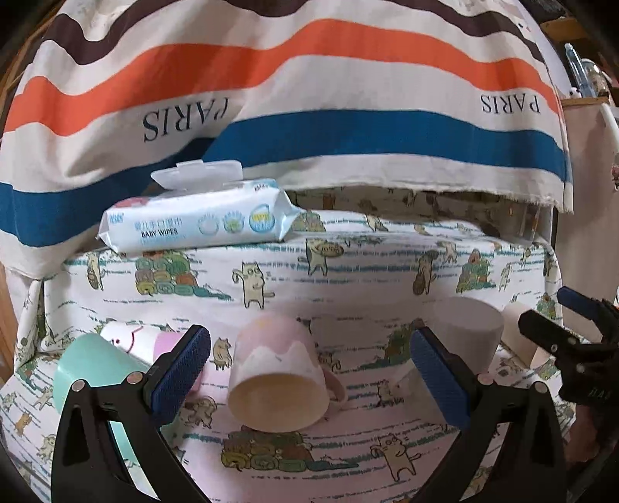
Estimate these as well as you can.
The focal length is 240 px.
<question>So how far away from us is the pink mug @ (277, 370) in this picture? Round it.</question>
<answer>That's 15 centimeters.</answer>
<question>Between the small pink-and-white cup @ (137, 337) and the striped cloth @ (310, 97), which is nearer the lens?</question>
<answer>Looks like the small pink-and-white cup.</answer>
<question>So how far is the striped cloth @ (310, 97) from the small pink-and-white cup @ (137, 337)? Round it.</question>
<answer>About 33 centimeters apart.</answer>
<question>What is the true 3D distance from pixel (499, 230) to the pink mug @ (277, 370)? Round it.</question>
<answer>~46 centimeters</answer>
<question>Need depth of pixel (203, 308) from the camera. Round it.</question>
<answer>That's 23 centimeters.</answer>
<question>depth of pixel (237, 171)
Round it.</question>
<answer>I'd estimate 24 centimeters.</answer>
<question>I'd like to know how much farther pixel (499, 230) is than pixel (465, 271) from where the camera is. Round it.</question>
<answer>Pixel (499, 230) sits 8 centimeters further back.</answer>
